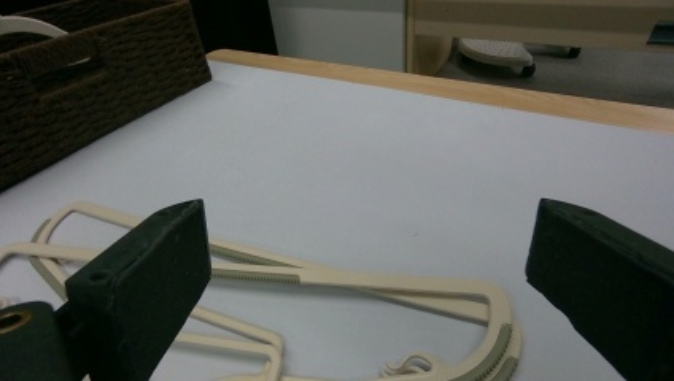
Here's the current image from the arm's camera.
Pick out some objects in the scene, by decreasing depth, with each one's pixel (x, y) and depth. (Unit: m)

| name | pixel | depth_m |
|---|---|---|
| office chair base | [487, 51] | 1.681 |
| brown wicker basket | [118, 61] | 0.432 |
| beige plastic hanger | [267, 343] | 0.219 |
| white plastic hanger | [469, 310] | 0.217 |
| beige plastic hanger | [496, 357] | 0.193 |
| white plastic hanger | [496, 357] | 0.193 |

